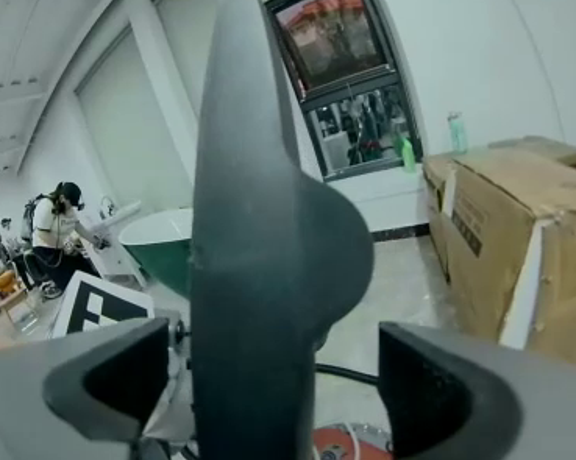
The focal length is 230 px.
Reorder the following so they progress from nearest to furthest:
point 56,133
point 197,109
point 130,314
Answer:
point 130,314
point 197,109
point 56,133

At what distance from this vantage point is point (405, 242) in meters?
1.505

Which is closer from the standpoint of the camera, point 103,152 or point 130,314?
point 130,314

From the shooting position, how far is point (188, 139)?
5.689ft

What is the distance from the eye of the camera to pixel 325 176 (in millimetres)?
1821

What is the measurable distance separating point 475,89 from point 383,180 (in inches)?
30.95

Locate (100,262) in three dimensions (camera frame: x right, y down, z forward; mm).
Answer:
(-2226, 447, 2344)

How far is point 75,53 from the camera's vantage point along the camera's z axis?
1.604 meters

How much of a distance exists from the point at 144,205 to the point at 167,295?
3.806 feet

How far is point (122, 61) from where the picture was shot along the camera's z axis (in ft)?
5.481

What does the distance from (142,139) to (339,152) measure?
1926 mm

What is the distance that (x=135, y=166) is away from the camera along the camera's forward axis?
7.297ft

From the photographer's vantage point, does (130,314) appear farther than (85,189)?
No

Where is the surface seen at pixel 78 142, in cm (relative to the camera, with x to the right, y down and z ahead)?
(-262.3, -104.3, 217.9)

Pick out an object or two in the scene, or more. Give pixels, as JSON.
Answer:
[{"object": "nozzle", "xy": [250, 268]}]

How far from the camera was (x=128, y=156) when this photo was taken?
2.193 m

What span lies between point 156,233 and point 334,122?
5.464 ft

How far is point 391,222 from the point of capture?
1.531 meters
